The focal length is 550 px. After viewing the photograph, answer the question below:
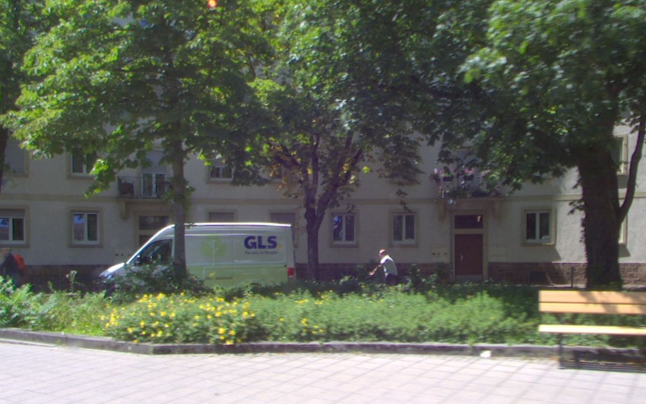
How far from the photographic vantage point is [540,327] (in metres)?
7.22

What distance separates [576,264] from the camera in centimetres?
2464

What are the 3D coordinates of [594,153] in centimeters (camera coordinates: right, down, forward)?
(535, -91, 1075)

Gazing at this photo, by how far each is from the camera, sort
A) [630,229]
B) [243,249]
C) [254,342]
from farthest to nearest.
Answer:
[630,229] → [243,249] → [254,342]

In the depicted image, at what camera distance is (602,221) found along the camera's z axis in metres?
11.3

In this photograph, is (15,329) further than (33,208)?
No

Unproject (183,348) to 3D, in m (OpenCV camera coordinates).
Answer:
(-1.95, 1.98, 7.64)

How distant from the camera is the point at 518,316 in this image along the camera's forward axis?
24.2 ft

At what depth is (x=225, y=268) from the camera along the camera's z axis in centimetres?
1610

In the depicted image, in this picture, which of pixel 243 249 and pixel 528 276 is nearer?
pixel 243 249

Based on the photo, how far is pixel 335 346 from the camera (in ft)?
24.2

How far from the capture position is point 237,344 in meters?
7.59

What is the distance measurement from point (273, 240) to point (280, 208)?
11.2m

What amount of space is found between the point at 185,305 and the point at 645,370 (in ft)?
20.7

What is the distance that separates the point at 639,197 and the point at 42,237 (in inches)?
1055

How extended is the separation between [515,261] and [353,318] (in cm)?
1982

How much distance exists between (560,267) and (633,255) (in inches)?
121

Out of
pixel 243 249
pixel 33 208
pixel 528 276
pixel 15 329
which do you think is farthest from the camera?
pixel 33 208

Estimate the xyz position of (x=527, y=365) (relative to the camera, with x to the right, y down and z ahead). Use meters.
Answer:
(2.46, 1.87, 6.34)

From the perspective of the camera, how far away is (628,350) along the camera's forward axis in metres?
6.41

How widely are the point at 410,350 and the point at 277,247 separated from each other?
9582mm

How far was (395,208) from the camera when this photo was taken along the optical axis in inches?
1068

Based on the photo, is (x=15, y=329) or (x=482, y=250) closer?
(x=15, y=329)
